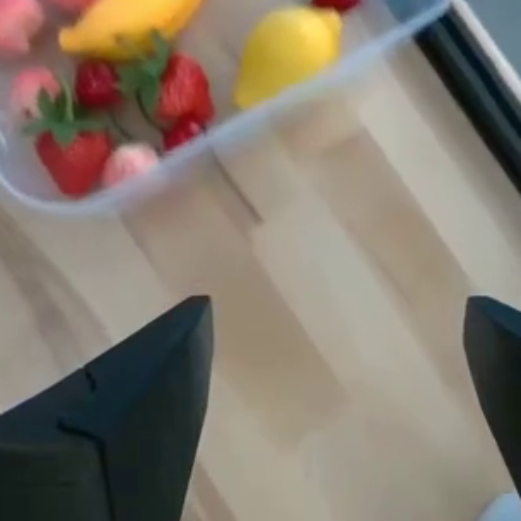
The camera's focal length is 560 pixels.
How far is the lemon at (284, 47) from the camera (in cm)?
26.3
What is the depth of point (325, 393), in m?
0.27
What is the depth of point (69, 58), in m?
0.26
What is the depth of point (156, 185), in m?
0.27
